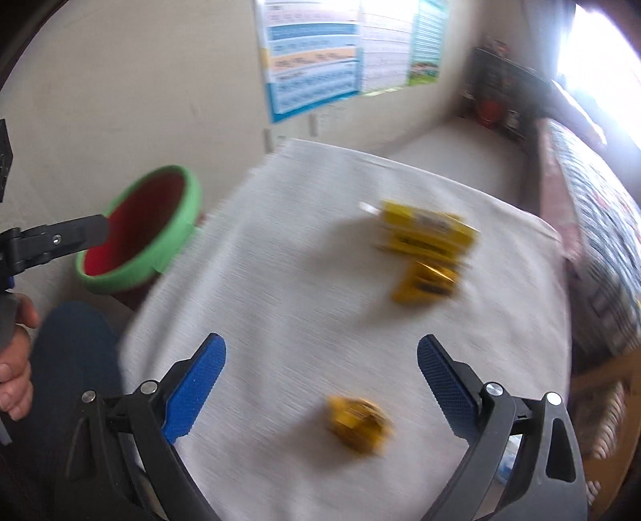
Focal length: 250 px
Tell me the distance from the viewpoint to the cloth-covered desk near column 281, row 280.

26.0 cm

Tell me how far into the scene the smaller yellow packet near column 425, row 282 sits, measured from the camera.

21.8 cm

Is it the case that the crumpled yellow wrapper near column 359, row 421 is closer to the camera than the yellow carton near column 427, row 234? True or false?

true

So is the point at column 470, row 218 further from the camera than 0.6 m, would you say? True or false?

false

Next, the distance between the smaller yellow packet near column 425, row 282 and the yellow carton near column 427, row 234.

6.1 cm

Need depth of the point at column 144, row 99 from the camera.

29.9 cm

